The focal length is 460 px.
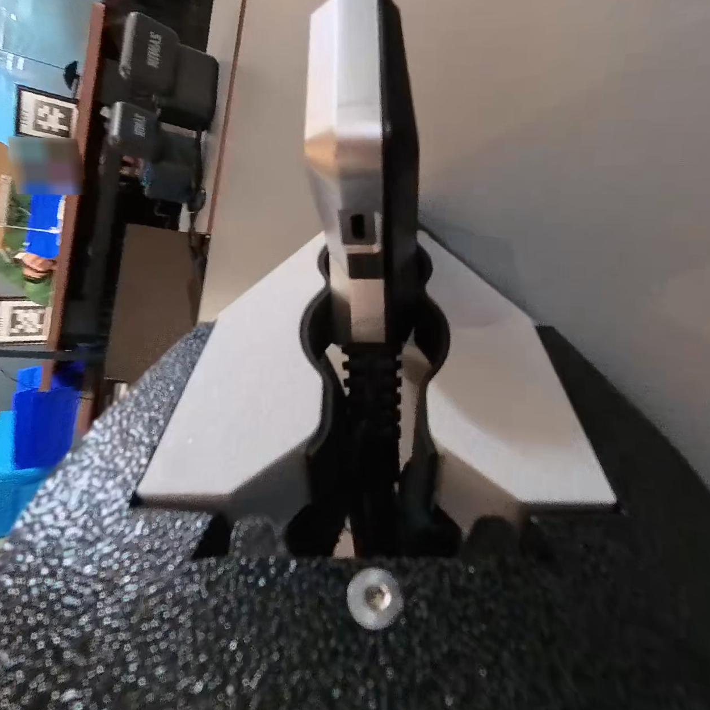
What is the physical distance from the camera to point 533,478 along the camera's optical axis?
0.069 meters

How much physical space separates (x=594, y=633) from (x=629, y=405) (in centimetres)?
4.0

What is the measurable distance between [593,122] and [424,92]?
7.5 centimetres

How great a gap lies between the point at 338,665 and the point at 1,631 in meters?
0.038

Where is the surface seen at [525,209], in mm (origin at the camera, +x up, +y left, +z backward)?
(40, -46, -115)

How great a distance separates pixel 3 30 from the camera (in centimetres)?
279.6

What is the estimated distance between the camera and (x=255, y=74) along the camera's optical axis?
335 mm

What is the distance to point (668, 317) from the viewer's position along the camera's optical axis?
8.7 centimetres

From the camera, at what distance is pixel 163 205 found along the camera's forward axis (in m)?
1.556

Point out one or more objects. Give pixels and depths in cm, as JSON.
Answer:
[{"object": "table", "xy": [651, 89], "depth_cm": 8.6}, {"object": "switch", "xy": [359, 137], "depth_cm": 6.6}]

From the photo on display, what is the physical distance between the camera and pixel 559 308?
10.8cm

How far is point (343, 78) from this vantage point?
67 millimetres

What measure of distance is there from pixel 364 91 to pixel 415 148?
0.044 feet

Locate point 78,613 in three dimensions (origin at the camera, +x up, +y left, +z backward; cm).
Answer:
(-2.8, 3.1, -5.8)

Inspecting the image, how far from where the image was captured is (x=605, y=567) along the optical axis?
6.0cm
